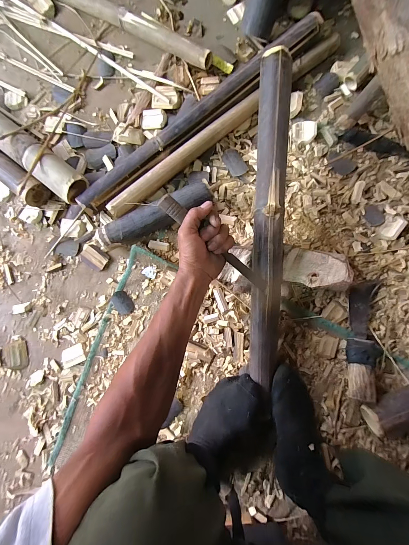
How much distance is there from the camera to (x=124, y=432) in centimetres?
27.5

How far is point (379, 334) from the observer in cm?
50.3

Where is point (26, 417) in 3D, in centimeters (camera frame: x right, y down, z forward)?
(-39.2, 31.9, 54.5)

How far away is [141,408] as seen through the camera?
0.296 metres

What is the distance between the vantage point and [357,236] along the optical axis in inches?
20.89

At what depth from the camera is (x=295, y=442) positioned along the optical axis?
17.19 inches

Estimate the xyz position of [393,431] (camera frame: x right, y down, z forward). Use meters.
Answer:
(0.372, 0.313, 0.487)

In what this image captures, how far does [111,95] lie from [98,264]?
434 millimetres

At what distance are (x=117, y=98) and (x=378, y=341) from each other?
820mm

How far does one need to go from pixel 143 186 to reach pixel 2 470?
69.2cm

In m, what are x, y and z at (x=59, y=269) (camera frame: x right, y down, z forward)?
(-0.343, -0.006, 0.587)

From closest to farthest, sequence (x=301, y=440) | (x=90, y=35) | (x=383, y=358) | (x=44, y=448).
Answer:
1. (x=301, y=440)
2. (x=383, y=358)
3. (x=44, y=448)
4. (x=90, y=35)

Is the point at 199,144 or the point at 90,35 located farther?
the point at 90,35

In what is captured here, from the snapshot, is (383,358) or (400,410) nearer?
(400,410)

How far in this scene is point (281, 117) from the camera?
0.422 metres

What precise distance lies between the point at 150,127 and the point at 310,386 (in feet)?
2.246

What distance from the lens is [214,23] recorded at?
2.032 ft

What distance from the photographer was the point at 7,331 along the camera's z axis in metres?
0.580

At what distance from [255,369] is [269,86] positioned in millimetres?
506

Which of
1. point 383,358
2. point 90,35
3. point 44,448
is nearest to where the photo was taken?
point 383,358

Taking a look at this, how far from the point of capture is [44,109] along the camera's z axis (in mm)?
630
